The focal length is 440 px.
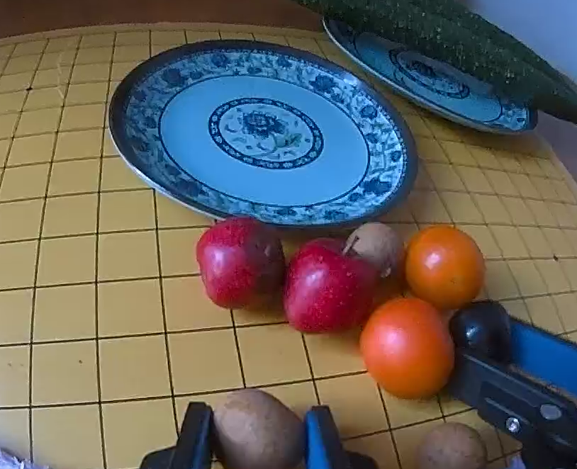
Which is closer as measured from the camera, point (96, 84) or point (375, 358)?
point (375, 358)

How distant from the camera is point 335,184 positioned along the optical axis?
0.20m

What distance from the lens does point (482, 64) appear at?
27.2 centimetres

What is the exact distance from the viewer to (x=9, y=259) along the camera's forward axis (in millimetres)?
140

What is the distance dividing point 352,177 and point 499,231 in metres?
0.09

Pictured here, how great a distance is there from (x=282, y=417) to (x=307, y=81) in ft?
0.65

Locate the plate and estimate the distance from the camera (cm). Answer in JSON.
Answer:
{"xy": [159, 176], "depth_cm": 16.5}

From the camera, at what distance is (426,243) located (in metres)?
0.15

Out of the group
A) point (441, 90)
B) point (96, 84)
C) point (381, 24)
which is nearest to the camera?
point (96, 84)

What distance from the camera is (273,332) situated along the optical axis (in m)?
0.15

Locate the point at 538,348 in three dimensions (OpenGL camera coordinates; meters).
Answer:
(0.099, -0.040, -0.146)

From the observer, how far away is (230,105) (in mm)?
218

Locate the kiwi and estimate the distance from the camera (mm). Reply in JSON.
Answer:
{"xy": [256, 435], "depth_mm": 100}

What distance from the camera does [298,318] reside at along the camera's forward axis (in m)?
0.14

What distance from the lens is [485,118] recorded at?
0.926ft

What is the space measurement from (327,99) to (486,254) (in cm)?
12.1

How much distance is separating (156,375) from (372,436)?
0.246ft

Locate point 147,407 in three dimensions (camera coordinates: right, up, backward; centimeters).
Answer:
(-4.4, -5.3, -12.1)

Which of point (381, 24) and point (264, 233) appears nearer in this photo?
point (264, 233)
